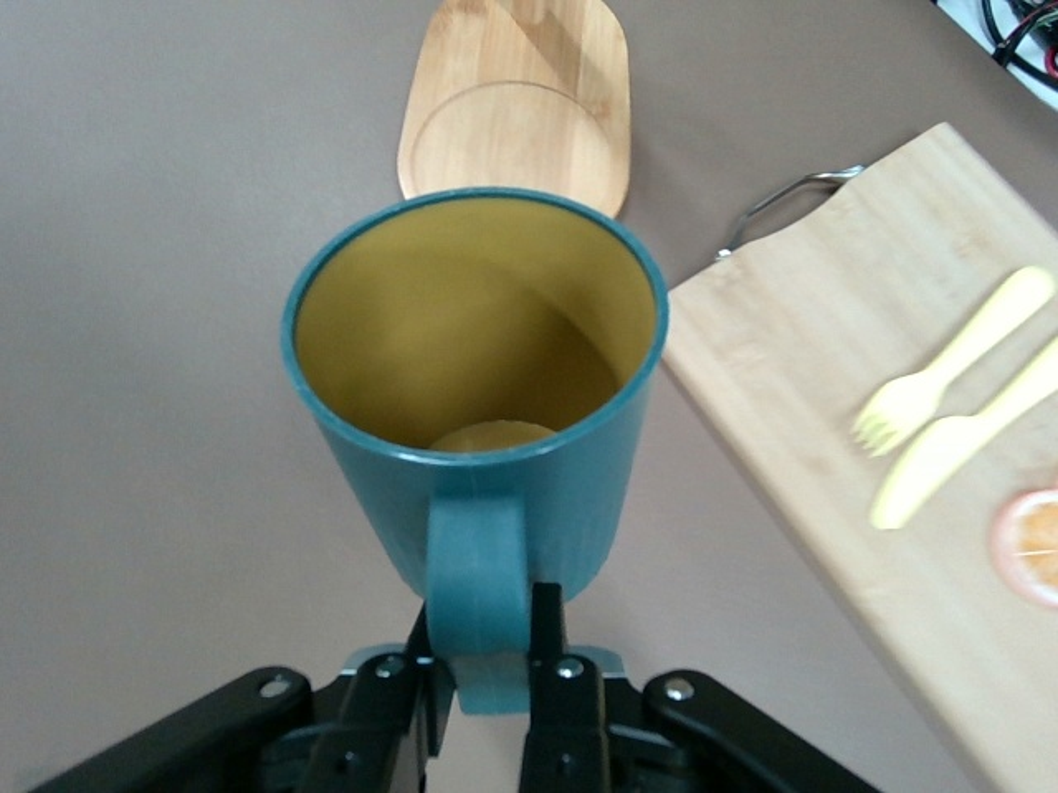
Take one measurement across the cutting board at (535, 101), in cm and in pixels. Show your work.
Real size: about 13.4 cm
Opposite edges: (411, 89), (628, 110)
Size in pixels = sqrt((628 - 411)^2 + (110 - 89)^2) = 218 px
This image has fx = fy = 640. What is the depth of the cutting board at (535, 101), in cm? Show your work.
Distance from the camera = focal length * real size / size in pixels = 640 * 13.4 / 218 = 39.3 cm
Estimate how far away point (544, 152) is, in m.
0.383
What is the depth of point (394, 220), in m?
0.157
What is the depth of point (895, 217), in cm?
37.2
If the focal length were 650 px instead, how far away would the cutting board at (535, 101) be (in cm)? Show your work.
Distance from the camera = focal length * real size / size in pixels = 650 * 13.4 / 218 = 40.0 cm
